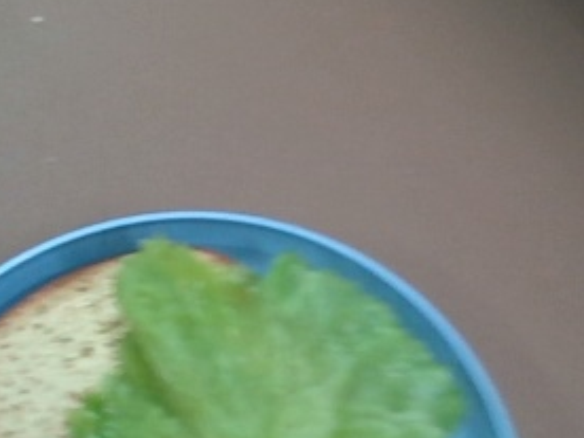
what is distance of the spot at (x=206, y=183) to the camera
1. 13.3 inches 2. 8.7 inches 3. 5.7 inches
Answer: 1
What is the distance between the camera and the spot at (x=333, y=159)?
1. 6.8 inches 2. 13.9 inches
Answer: 2
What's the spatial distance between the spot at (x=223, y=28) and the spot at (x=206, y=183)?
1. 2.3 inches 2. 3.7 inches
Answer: 2
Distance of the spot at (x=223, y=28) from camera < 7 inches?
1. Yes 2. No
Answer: 2
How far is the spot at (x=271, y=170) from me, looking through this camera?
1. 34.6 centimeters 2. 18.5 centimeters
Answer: 1
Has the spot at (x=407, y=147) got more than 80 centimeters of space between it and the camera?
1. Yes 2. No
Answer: 2
